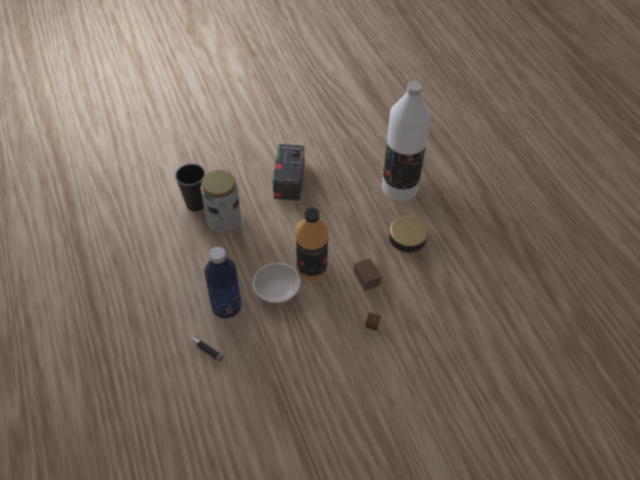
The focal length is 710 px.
Input: How far does the bottle at (312, 246) lie from the point of view of this shot? Answer in m. Digits only.
Output: 1.45
Input: Along the viewing direction, how far away is pixel (279, 170)? Answer in m. Digits only.
Output: 1.65
Input: Given 0.9 m, is the box at (289, 172) nearer the camera than that? True or false?
Output: False.
Input: Depth reading at pixel (120, 105)? Answer in m. Digits only.
Output: 1.89
Input: Compute the depth of pixel (301, 185) in camera coordinates. Answer in m. Digits only.
Output: 1.69
Input: Which is the closer of the two, pixel (529, 295) or pixel (271, 52)?
Output: pixel (529, 295)
Input: Compute the depth of pixel (298, 319) in camera coordinates. Answer in m. Digits only.
Output: 1.48
Input: In this picture, how far from the camera is pixel (187, 190)? Answer in m. Digits only.
Output: 1.59
